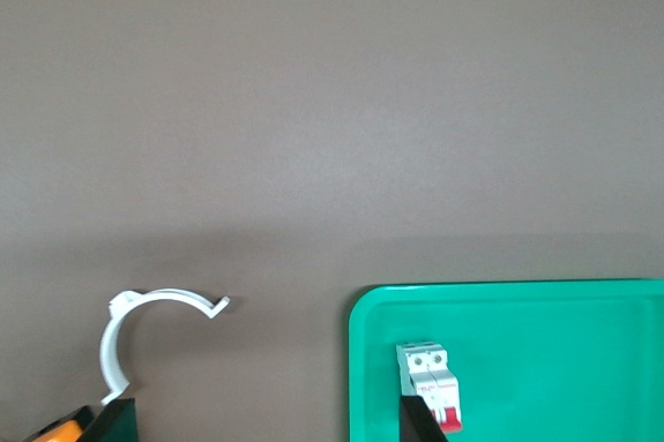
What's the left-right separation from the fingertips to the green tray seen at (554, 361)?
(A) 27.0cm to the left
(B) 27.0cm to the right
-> (B)
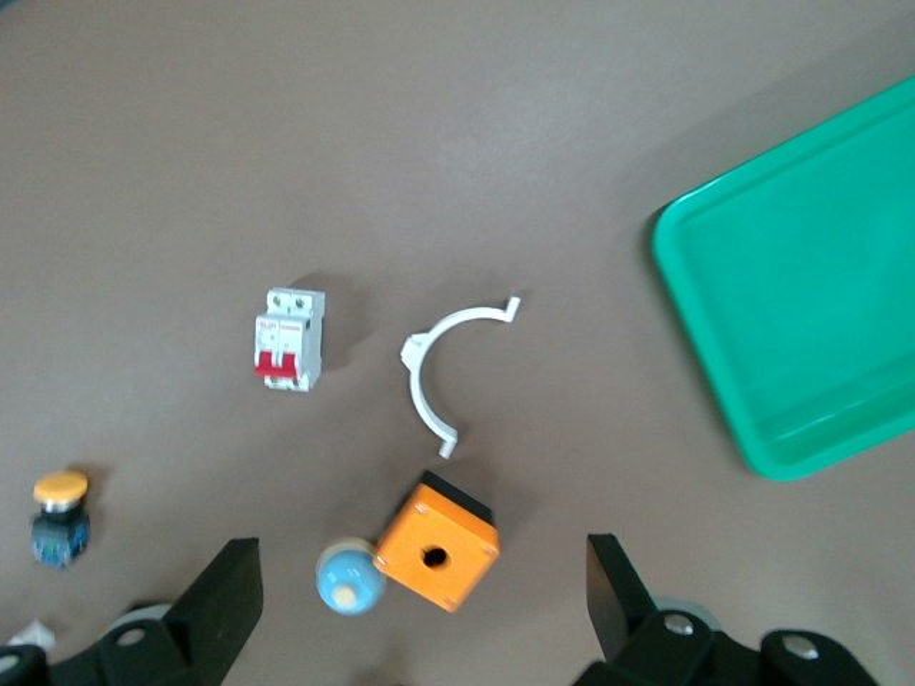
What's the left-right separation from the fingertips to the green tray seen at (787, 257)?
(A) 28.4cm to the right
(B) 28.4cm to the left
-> (A)
